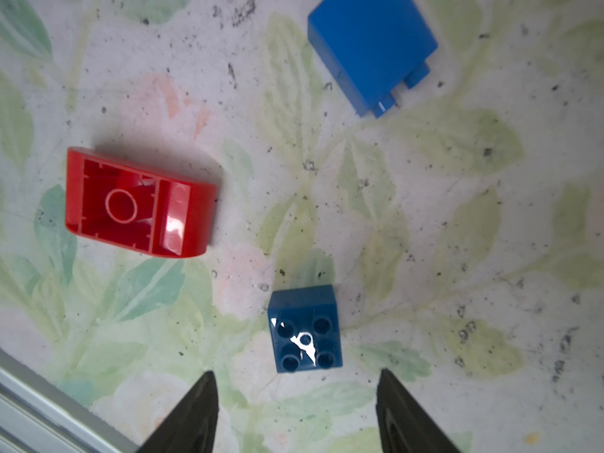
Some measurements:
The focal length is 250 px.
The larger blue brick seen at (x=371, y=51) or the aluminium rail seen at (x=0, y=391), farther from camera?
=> the aluminium rail
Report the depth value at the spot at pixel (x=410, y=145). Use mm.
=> 119mm
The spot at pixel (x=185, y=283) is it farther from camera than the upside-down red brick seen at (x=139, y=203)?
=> yes
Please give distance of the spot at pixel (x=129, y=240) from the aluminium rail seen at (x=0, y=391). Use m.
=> 0.15m
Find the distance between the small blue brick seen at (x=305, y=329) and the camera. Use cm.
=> 12cm
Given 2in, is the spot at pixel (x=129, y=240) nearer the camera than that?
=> no
